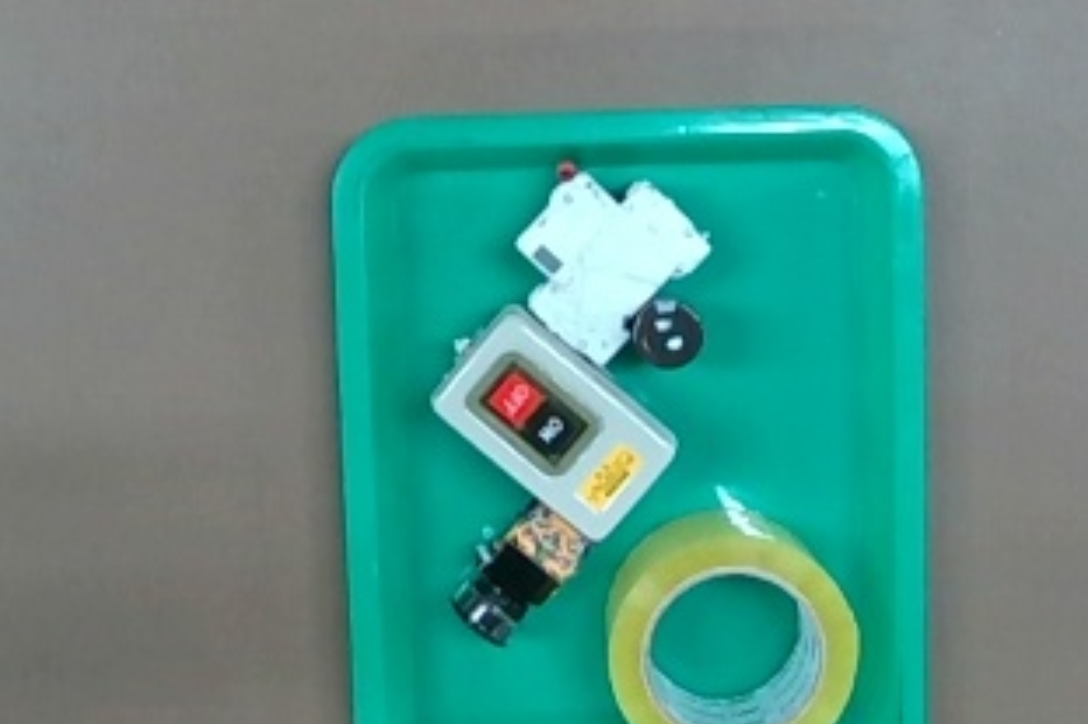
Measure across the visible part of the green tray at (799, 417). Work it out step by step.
Actual size ≈ 26.3 cm
Edge pixels: (343, 478), (923, 464)
Size in pixels = √((923 − 343)² + (478 − 464)²) = 580 px
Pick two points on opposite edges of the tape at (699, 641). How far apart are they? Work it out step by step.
Actual size ≈ 11.0 cm
Edge pixels: (610, 641), (858, 641)
Size in pixels = 858 − 610 = 248 px
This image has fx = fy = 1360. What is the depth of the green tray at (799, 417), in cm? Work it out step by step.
Distance from the camera = focal length × actual size / size in pixels = 1360 × 26.3 / 580 = 61.7 cm
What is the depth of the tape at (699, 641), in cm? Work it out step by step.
Distance from the camera = focal length × actual size / size in pixels = 1360 × 11.0 / 248 = 60.3 cm
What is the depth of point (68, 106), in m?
0.620
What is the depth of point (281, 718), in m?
0.646
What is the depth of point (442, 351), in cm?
63.0
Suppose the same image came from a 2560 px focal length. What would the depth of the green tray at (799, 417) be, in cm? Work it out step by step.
Distance from the camera = focal length × actual size / size in pixels = 2560 × 26.3 / 580 = 116.1 cm
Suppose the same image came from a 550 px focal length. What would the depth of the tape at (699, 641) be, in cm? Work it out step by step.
Distance from the camera = focal length × actual size / size in pixels = 550 × 11.0 / 248 = 24.4 cm
